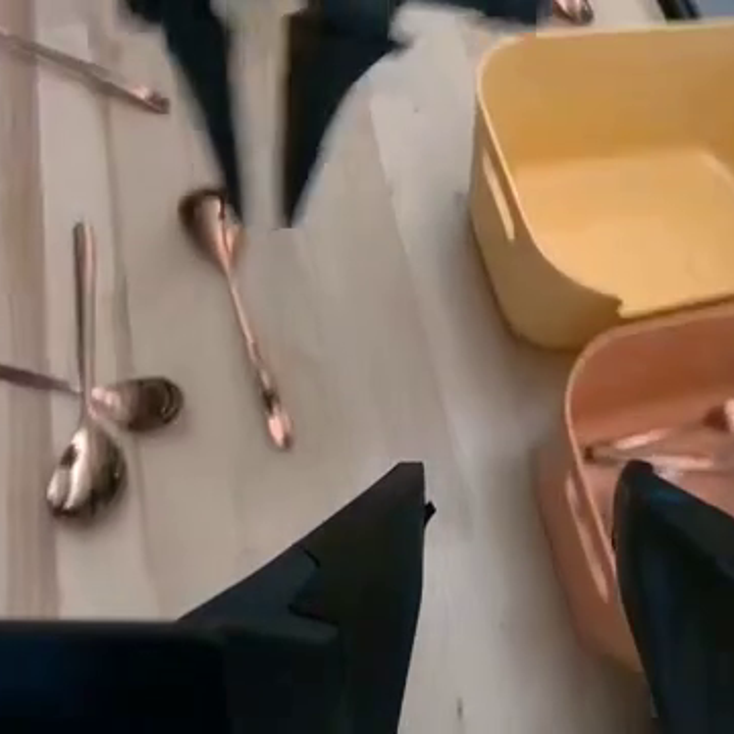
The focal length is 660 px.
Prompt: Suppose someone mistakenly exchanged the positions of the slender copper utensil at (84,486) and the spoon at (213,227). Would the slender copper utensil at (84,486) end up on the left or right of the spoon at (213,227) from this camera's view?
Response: right

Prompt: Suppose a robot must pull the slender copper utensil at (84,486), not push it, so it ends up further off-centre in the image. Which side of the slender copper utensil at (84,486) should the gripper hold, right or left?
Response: left

